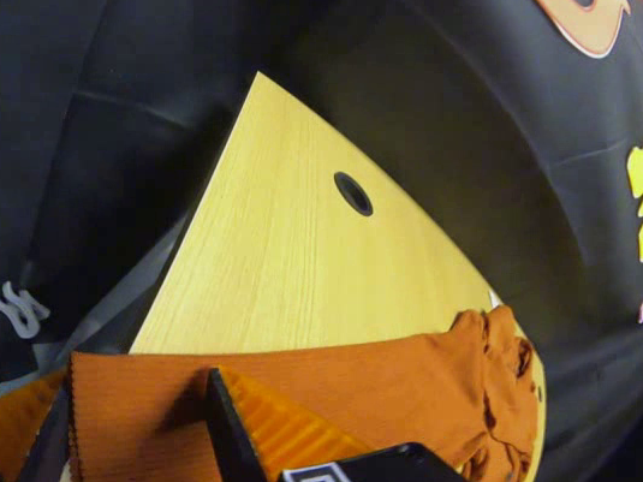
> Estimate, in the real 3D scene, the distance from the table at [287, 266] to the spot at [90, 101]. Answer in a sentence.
Measured in 3D, the distance from the table at [287, 266] to the spot at [90, 101] is 12.7 in.
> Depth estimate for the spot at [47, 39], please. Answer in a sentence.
From where the picture was taken, the spot at [47, 39] is about 9.7 in away.
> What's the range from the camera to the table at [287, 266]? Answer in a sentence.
In camera coordinates, the table at [287, 266] has a depth of 8.8 in.
